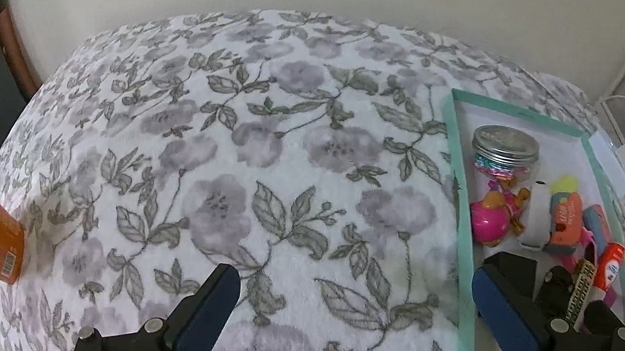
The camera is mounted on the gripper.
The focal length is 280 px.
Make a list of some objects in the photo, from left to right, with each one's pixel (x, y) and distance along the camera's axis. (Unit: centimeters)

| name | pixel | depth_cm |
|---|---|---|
| pink toy | [492, 217] | 19.8 |
| glass jar | [509, 156] | 22.0 |
| white plastic object | [536, 218] | 19.5 |

